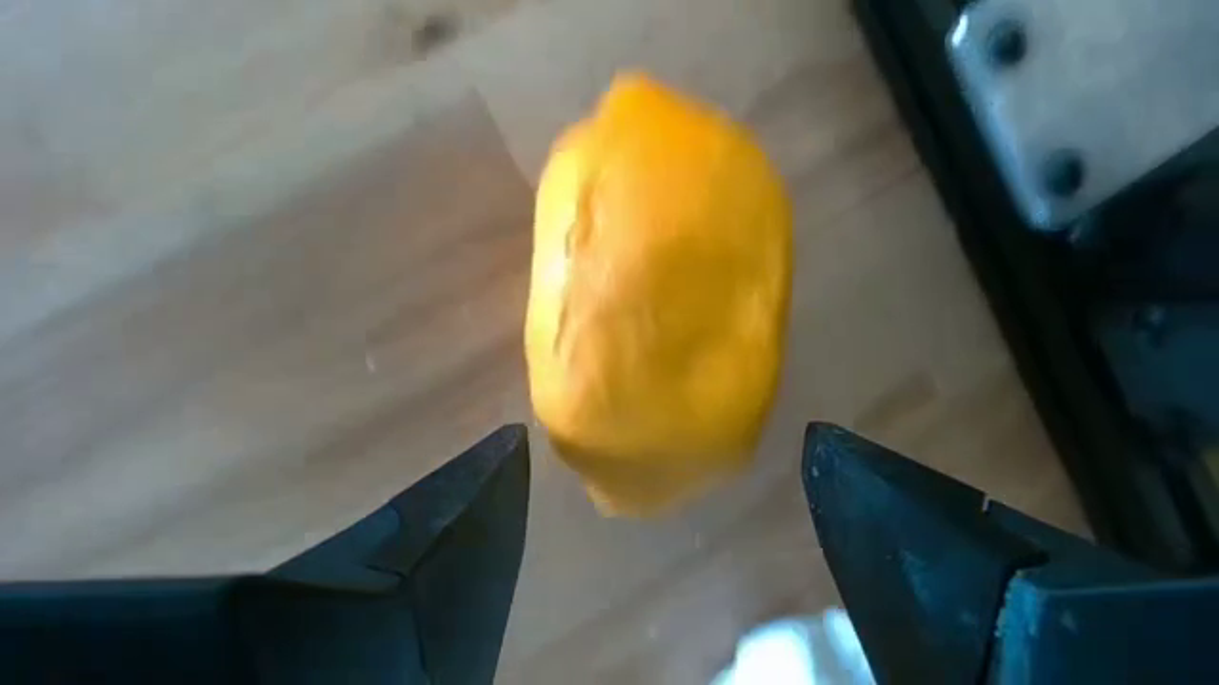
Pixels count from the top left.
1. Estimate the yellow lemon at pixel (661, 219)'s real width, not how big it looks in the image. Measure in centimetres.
4.4 cm
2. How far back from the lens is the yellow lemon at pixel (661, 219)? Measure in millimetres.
101 mm
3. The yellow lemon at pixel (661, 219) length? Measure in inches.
3.0 in
